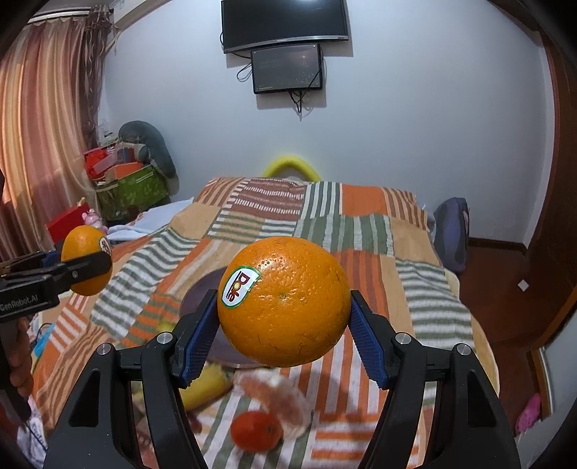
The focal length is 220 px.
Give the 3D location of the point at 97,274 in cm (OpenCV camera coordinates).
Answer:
(-14.4, 2.8, 12.8)

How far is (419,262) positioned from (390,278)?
96mm

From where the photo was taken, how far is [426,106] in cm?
91.6

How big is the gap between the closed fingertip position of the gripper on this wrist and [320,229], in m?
0.36

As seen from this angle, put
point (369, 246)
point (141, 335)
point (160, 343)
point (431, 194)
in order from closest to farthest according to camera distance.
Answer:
point (160, 343) < point (141, 335) < point (369, 246) < point (431, 194)

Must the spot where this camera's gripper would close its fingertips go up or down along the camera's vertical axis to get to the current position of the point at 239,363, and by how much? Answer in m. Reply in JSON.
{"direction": "down", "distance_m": 0.102}

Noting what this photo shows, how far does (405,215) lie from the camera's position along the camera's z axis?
1.580 feet

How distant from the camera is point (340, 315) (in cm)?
9.0

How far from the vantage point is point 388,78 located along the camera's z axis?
89.7 cm

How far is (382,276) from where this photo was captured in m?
0.36

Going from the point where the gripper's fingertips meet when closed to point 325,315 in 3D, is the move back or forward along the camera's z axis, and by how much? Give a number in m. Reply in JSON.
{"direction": "back", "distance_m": 0.043}

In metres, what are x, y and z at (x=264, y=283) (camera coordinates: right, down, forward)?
(-0.007, 0.018, 0.088)

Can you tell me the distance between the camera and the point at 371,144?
1.14m

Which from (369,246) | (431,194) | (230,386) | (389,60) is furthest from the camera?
(431,194)

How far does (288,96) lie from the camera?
110.3 centimetres

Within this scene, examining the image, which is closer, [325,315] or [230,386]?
[325,315]

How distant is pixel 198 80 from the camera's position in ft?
3.70

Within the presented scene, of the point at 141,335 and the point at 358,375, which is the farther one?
the point at 141,335

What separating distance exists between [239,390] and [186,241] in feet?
1.19

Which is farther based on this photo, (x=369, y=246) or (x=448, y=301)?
(x=369, y=246)

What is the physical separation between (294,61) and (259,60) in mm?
196

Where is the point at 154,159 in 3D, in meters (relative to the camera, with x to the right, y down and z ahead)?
(-0.929, -0.580, 1.366)

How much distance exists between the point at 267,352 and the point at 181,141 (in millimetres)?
1675

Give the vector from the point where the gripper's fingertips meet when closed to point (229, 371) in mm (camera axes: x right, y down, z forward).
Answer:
(-64, 123, 100)

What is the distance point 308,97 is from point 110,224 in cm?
166.7

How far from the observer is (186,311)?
28.1cm

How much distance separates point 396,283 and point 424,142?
1149mm
